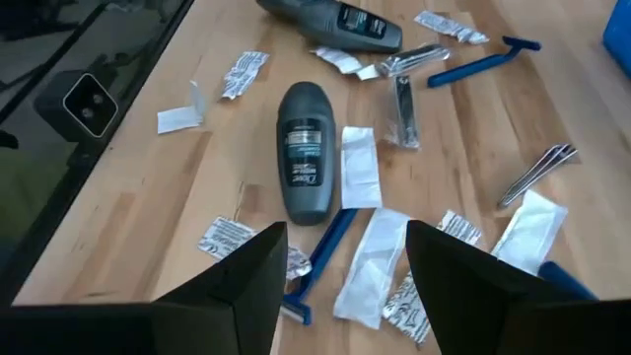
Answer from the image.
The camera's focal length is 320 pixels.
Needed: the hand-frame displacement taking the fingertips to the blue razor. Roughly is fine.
Left: 0.01 m, down: 0.07 m, forward: 0.09 m.
